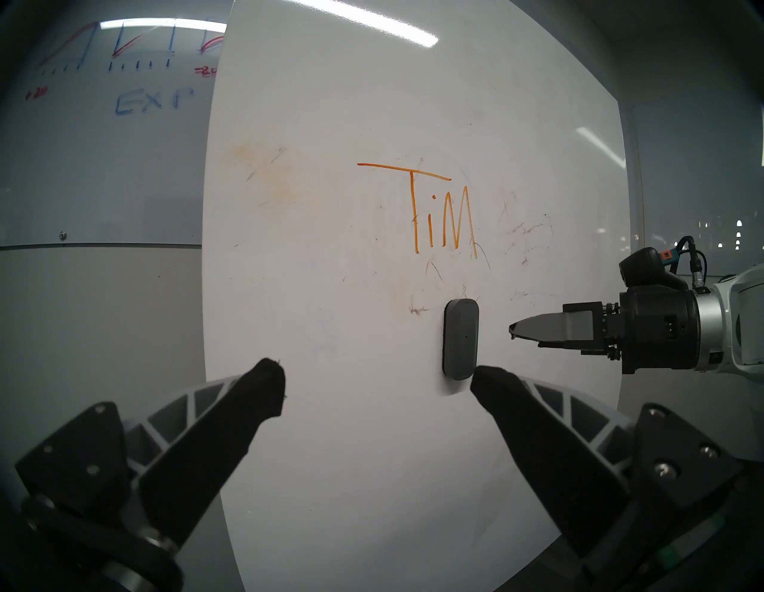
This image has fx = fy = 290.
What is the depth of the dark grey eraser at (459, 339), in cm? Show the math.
Actual size ≈ 12.5 cm
Opposite edges: (458, 380), (462, 298)
Size in pixels = √((462 - 458)² + (380 - 298)²) = 82 px
Distance from the camera = focal length × actual size / size in pixels = 290 × 12.5 / 82 = 44.2 cm
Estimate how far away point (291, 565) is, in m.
0.334
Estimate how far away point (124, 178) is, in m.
0.422
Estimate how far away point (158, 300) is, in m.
0.486
